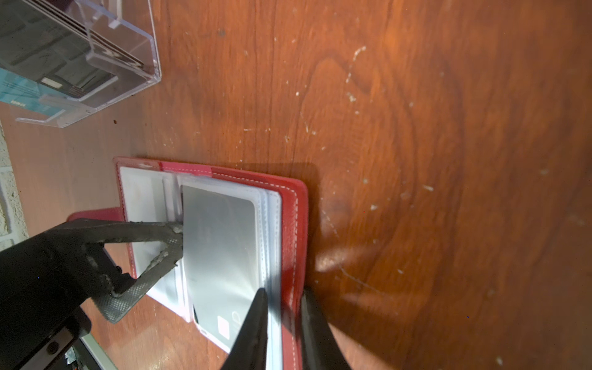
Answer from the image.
**Question:** Looking at this image, is the gripper to the left of the dark grey credit card @ <220, 244>?
**Answer:** no

**Question:** In the wrist camera's frame, what's the left/right, up/down and forward/back translation from the red card holder @ <293, 224> to the dark grey credit card @ <220, 244>? Measure in centimetres.
**Answer:** 3.6 centimeters to the left, 1.3 centimeters down, 1.9 centimeters forward

